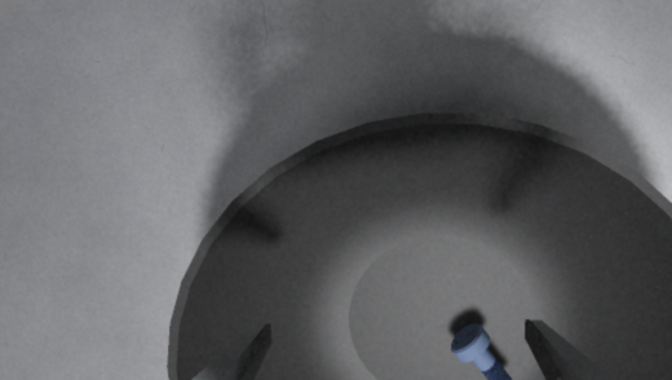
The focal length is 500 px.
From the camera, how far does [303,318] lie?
7.91 inches

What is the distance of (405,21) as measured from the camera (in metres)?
0.176

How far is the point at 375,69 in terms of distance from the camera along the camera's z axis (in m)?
0.182

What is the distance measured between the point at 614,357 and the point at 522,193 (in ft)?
0.240

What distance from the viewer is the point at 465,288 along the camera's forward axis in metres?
0.192

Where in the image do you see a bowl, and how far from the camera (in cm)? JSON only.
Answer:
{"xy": [430, 266], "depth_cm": 19.2}

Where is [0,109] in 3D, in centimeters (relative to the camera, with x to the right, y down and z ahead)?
(-12.8, -3.1, 21.2)

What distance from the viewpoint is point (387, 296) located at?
19.9cm

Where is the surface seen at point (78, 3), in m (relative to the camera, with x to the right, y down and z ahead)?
(-0.092, -0.068, 0.196)

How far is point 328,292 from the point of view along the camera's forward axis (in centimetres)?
20.1

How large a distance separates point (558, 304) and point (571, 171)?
2.68 inches

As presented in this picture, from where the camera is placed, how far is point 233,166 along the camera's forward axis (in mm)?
201

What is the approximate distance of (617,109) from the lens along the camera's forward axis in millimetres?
169

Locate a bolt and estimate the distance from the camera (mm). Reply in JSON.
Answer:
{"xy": [476, 350], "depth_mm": 181}
